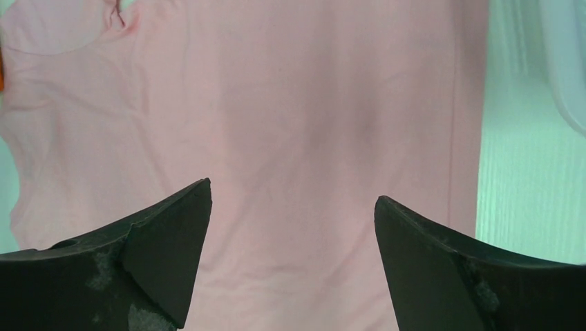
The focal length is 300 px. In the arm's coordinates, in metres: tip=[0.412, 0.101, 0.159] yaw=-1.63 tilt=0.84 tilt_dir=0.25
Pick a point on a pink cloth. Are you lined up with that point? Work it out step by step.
Pink cloth: at (304, 100)
Where the gripper would land, going straight down: (340, 170)
Error right in the image ≈ -0.036 m
Error up in the image ≈ 0.067 m
Image right, in the arm's axes = (cos(yaw), sin(yaw)) = (cos(-1.63), sin(-1.63)) = (-0.059, -0.998)
Image up, in the arm's axes = (-sin(yaw), cos(yaw)) = (0.998, -0.059)
Move = error right × image right + error up × image up = -0.036 × (-0.059, -0.998) + 0.067 × (0.998, -0.059) = (0.069, 0.032) m
Goal = tip + move = (0.412, 0.101) + (0.069, 0.032) = (0.481, 0.133) m
Distance to move = √(0.069² + 0.032²) = 0.076 m
Lined up (within 0.02 m)? 0.076 ≥ 0.02, so no
